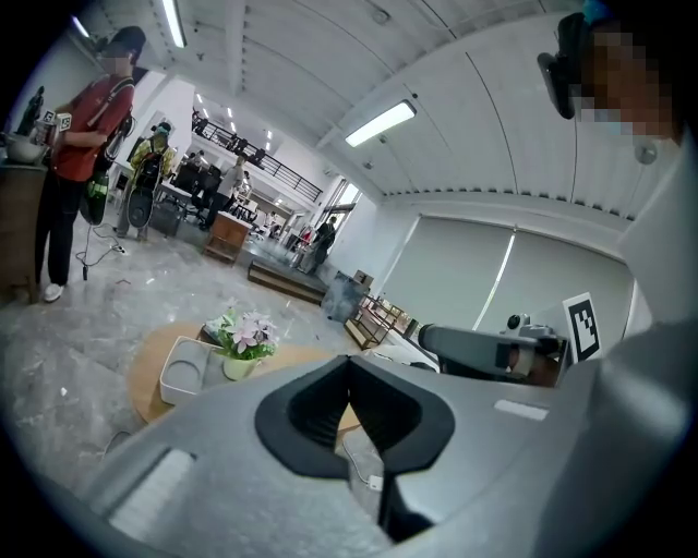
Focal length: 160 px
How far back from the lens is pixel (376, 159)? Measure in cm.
approximately 258.4cm
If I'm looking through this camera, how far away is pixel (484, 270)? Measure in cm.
approximately 186.6cm
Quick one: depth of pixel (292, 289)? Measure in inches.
approximately 117.1in
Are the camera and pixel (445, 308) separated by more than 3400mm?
no
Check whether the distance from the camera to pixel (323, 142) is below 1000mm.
no
